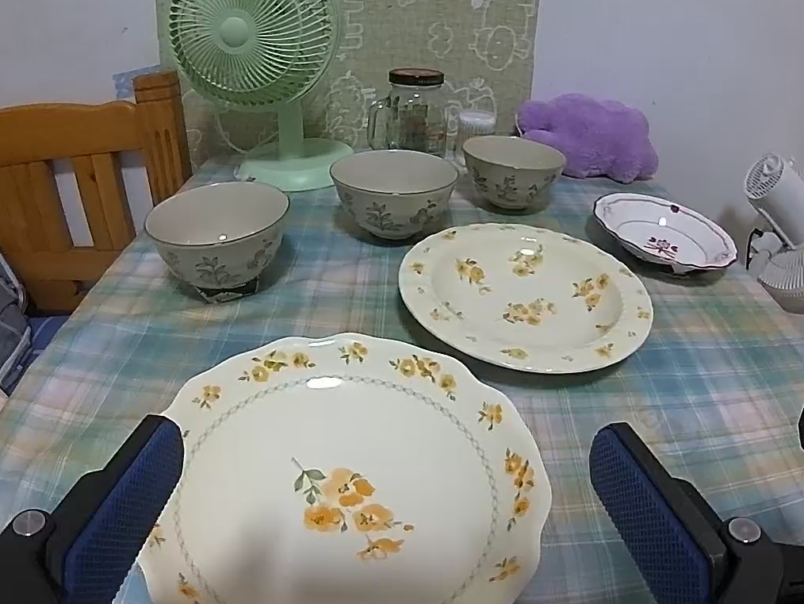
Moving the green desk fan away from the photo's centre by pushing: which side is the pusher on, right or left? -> right
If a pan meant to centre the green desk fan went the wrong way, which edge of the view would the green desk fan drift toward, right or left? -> left
